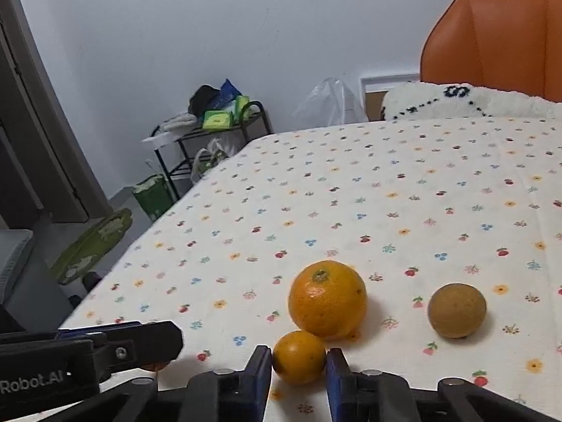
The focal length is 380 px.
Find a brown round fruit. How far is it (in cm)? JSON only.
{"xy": [457, 310], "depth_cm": 15.6}
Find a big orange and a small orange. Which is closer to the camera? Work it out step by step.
Big orange: pixel (327, 300), depth ≈ 17.0 cm
Small orange: pixel (299, 356), depth ≈ 13.7 cm
Comparison: 13.7 < 17.0
Closer: small orange
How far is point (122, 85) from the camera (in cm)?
192.9
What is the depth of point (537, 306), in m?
0.16
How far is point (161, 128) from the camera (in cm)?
177.3
